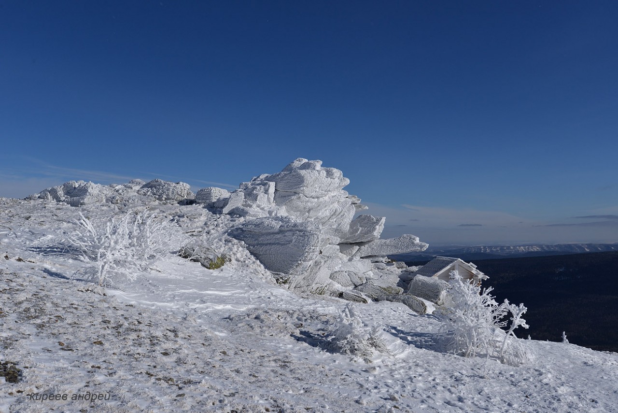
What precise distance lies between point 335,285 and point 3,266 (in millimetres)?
12506

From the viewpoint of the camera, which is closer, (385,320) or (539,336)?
(385,320)

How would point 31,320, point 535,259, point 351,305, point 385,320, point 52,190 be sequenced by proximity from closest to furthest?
point 31,320 → point 351,305 → point 385,320 → point 52,190 → point 535,259

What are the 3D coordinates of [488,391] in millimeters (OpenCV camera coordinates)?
(3104, 3200, 6355)

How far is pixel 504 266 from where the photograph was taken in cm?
6806

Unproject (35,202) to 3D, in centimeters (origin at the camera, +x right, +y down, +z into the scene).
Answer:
(-1286, -20, 1727)

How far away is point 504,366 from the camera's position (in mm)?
7812

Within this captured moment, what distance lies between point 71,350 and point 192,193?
1749cm

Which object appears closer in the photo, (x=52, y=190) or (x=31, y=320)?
(x=31, y=320)

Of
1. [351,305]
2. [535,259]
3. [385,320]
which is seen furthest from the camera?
[535,259]

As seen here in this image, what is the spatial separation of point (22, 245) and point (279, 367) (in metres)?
9.01

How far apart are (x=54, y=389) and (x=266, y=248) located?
10.8 metres

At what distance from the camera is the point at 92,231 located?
9156 millimetres

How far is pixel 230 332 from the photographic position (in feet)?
24.8

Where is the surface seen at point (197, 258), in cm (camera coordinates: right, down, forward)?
(-382, 178, 1255)

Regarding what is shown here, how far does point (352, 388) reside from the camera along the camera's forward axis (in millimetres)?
5621

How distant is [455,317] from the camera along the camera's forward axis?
853 cm

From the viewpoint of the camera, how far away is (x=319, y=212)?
23781 mm

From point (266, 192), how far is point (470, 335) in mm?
15299

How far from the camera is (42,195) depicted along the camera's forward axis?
18.9 m

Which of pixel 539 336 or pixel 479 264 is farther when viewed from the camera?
pixel 479 264

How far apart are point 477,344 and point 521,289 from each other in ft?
176

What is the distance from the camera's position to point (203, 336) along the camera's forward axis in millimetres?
6781
